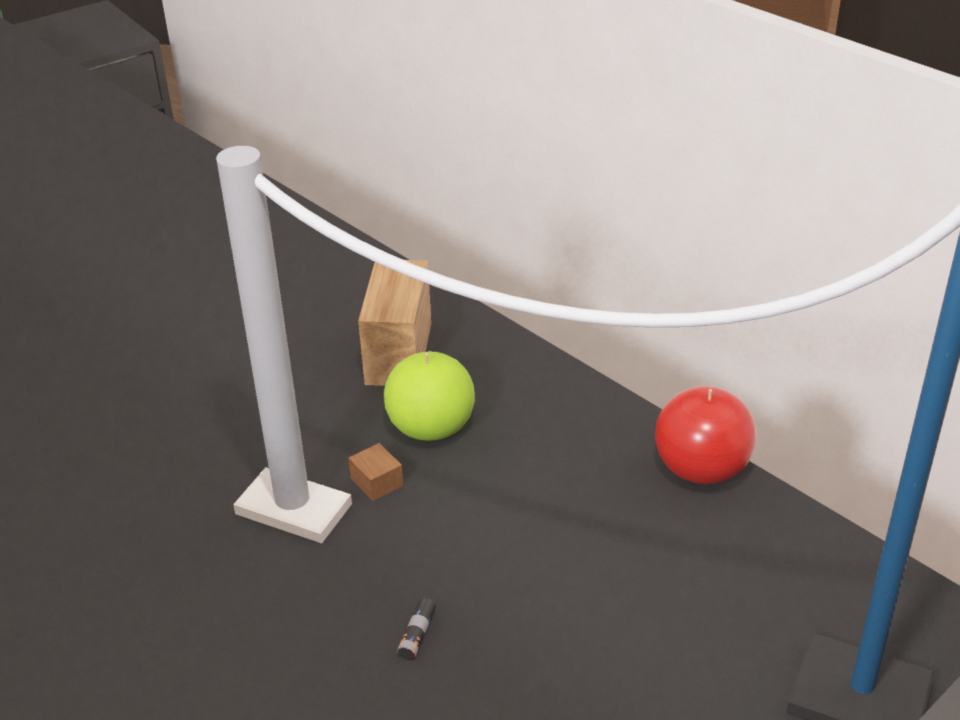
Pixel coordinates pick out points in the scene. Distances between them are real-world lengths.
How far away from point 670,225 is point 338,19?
2.129ft

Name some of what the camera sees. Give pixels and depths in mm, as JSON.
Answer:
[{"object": "battery", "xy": [416, 629], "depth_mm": 971}]

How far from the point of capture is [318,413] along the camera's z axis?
3.914 feet

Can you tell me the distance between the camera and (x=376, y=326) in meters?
1.180

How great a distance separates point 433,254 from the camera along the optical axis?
201.4cm

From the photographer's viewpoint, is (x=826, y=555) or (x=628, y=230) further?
(x=628, y=230)

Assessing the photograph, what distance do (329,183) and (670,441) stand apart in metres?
1.207

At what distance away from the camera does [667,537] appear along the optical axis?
105.8 cm

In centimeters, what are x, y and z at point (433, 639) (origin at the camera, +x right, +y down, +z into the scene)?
(-3.5, 21.2, 98.1)

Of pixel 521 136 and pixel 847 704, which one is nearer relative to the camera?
pixel 847 704

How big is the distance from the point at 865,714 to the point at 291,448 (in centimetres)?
47.4

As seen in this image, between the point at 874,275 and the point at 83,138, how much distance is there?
46.38 inches

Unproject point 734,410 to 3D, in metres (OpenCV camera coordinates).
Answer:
(0.211, 0.042, 1.070)

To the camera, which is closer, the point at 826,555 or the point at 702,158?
the point at 826,555

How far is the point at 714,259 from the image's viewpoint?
61.55 inches

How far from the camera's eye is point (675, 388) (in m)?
1.726

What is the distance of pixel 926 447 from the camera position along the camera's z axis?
77.0 centimetres

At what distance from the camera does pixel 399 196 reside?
2012 millimetres
